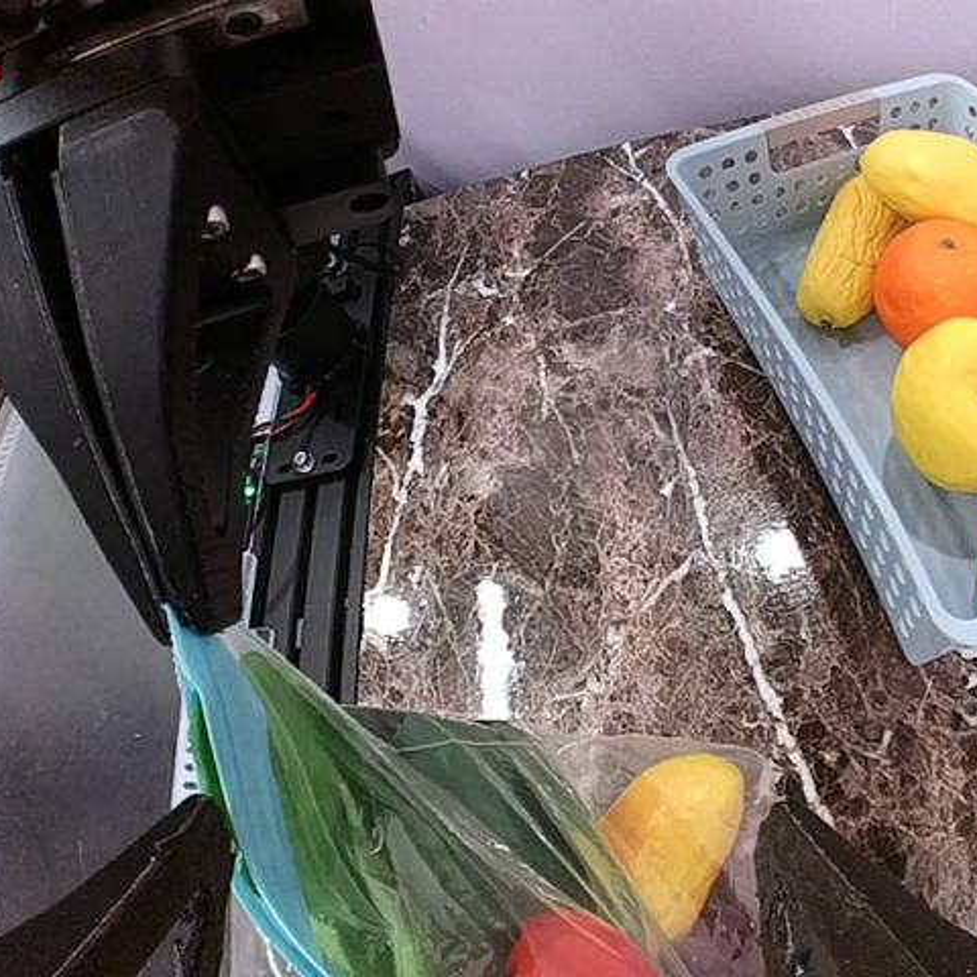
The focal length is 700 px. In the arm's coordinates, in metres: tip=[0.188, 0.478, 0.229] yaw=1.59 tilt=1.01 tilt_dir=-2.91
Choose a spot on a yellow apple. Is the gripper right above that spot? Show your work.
Yellow apple: at (969, 391)
Where the gripper would land: (644, 846)
Offset right in the image ≈ 0.161 m
Offset up in the image ≈ 0.153 m
Image right, in the arm's axes = (cos(yaw), sin(yaw)) = (cos(1.59), sin(1.59)) = (-0.019, 1.000)
Image up, in the arm's axes = (-sin(yaw), cos(yaw)) = (-1.000, -0.019)
Move = offset right × image right + offset up × image up = 0.161 × (-0.019, 1.000) + 0.153 × (-1.000, -0.019) = (-0.156, 0.158) m
Target = tip + move = (0.188, 0.478) + (-0.156, 0.158) = (0.032, 0.636) m
Distance to move = √((-0.156)² + 0.158²) = 0.222 m
Lined up (within 0.02 m)? 0.222 ≥ 0.02, so no
